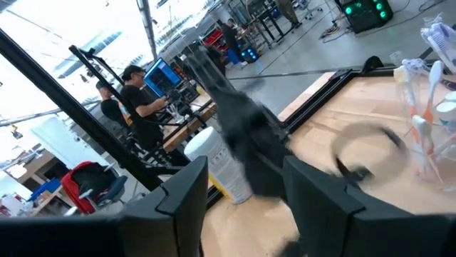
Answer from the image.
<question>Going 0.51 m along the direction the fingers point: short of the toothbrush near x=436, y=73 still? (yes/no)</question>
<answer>no</answer>
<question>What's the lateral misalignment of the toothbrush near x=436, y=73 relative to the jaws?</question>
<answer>0.293 m to the right</answer>
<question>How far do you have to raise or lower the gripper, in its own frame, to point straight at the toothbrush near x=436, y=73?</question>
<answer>0.010 m up</answer>
